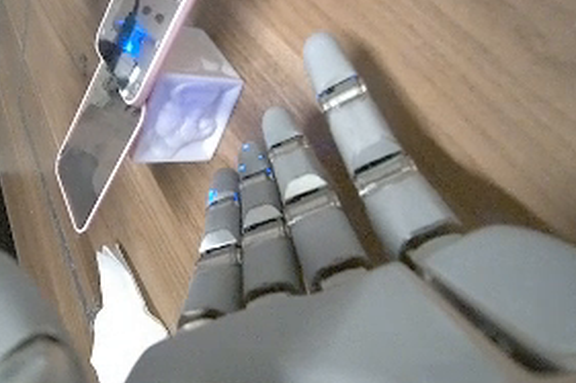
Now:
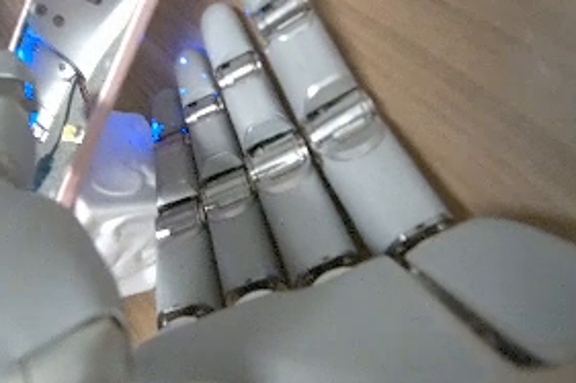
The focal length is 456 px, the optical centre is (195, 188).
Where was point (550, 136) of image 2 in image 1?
[435, 4]
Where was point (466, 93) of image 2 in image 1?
out of view
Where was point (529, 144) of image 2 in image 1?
[425, 11]
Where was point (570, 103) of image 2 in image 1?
out of view
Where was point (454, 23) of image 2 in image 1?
out of view
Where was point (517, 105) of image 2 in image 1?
out of view
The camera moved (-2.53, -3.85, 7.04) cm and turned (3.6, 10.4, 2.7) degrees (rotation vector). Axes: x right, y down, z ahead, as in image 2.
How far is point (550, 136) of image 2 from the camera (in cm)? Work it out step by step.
Match in image 1: (435, 4)
Lens distortion: small, but non-square pixels can throw off triangulation
Depth by eye ~ 9.4 cm
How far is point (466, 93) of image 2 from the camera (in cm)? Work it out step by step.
Match in image 1: out of view, so can't triangulate
Depth by eye ~ 10.4 cm
